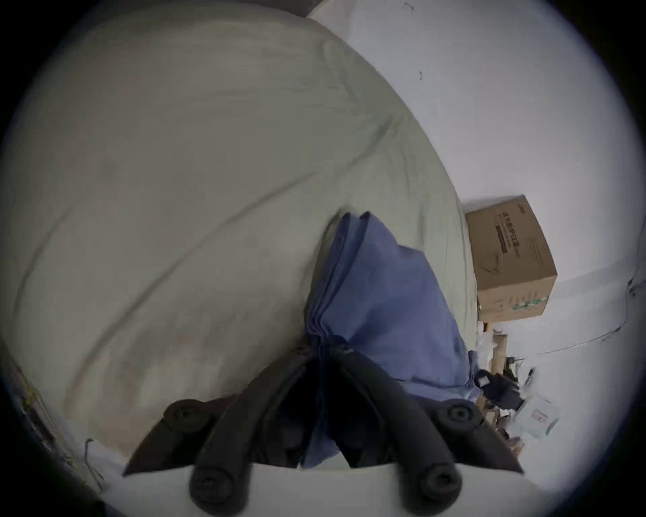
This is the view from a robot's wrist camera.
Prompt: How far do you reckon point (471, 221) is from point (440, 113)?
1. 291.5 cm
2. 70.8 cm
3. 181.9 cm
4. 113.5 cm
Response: 2.

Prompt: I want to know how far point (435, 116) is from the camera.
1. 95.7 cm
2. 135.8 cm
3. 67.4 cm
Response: 3.

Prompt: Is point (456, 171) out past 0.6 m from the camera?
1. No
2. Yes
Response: 2.

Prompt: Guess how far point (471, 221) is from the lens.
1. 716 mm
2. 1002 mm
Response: 2.

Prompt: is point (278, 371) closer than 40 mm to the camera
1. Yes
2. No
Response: 2.

